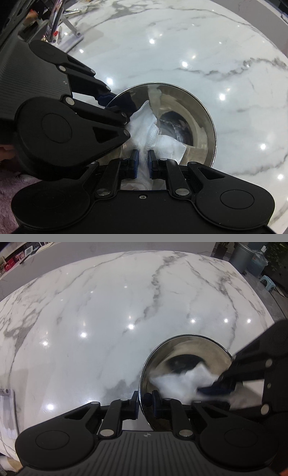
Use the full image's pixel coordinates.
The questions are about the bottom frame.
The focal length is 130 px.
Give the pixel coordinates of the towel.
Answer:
(178, 382)

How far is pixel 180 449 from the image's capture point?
49 mm

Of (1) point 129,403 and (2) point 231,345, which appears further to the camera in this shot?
(2) point 231,345

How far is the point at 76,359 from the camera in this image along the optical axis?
0.670ft

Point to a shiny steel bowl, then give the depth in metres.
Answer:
(190, 349), 0.166 metres

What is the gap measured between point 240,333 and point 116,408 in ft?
0.983

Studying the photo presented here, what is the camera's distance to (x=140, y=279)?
279mm

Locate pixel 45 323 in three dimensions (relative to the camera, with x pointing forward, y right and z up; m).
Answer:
(0.225, -0.220, 0.083)

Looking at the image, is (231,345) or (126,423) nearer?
(126,423)

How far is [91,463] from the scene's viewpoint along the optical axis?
1.56 inches

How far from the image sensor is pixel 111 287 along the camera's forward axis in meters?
0.264

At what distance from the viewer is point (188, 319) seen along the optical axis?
24.5cm

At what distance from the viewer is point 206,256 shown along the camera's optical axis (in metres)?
0.371

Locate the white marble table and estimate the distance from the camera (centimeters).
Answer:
(108,323), 23.1 centimeters

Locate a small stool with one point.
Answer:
[268,281]

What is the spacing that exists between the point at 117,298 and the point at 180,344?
17.5 cm

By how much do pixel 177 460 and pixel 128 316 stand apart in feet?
0.773

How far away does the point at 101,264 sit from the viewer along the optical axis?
30.2 cm

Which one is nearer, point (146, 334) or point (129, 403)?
point (129, 403)

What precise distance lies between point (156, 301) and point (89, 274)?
0.690 ft

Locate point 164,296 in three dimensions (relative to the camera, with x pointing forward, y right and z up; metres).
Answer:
(0.262, 0.038, 0.141)

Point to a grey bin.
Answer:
(241,256)
